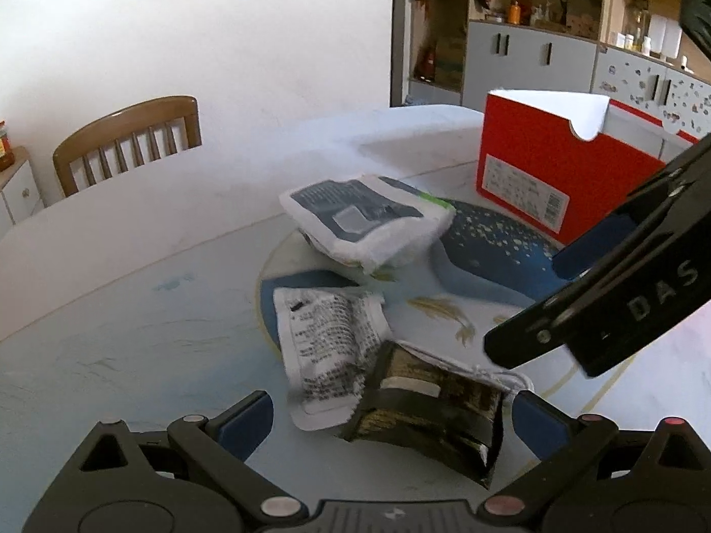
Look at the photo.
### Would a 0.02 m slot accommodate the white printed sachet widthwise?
No

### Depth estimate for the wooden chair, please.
0.805 m

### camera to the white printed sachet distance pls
0.193 m

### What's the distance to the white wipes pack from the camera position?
0.248 m

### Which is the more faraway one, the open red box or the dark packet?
The open red box

